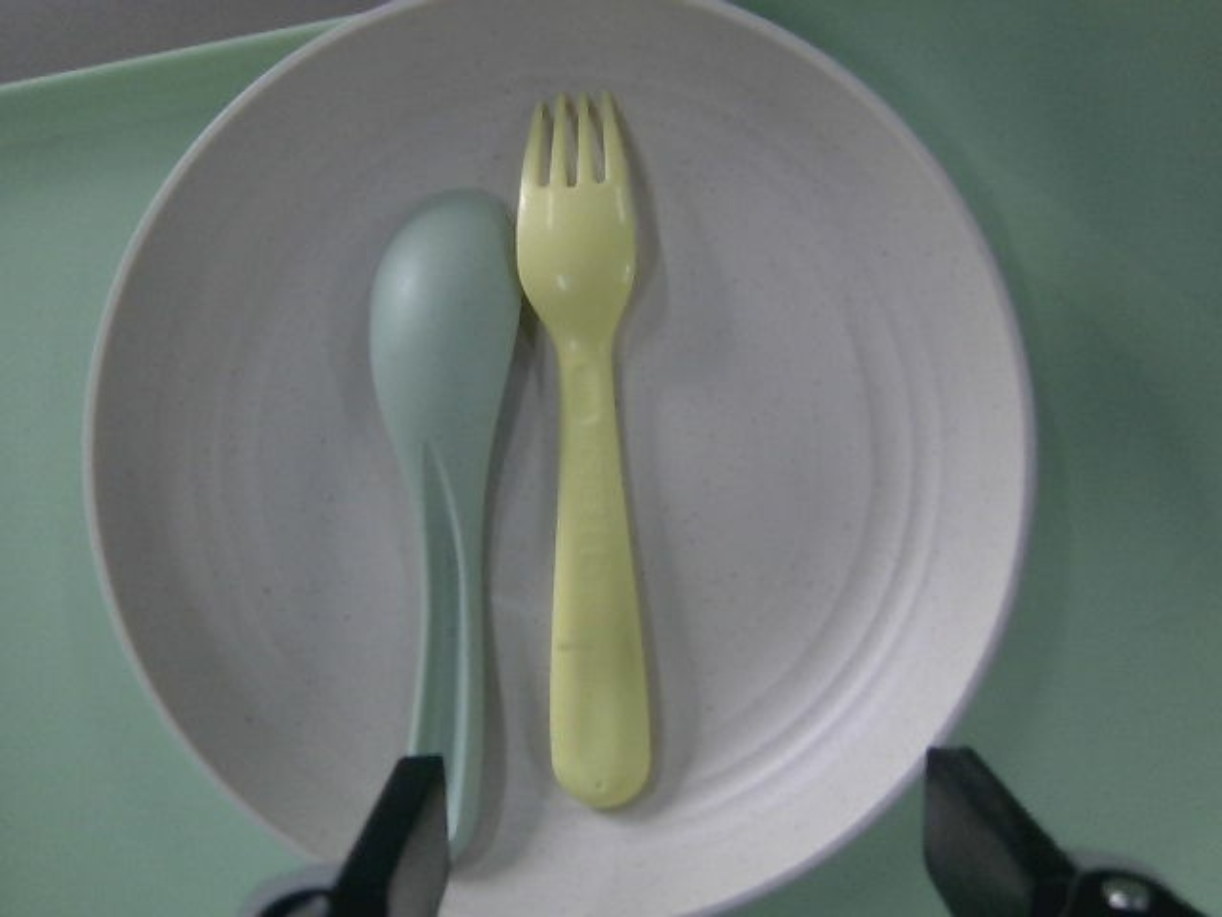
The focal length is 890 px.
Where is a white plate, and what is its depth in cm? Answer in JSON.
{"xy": [821, 478], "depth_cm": 20.4}
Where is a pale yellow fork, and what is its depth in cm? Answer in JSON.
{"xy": [592, 478], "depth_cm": 20.1}
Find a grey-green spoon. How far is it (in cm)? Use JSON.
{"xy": [447, 421], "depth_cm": 20.0}
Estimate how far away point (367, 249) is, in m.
0.207
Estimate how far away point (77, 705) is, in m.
0.228
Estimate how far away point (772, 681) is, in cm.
20.5
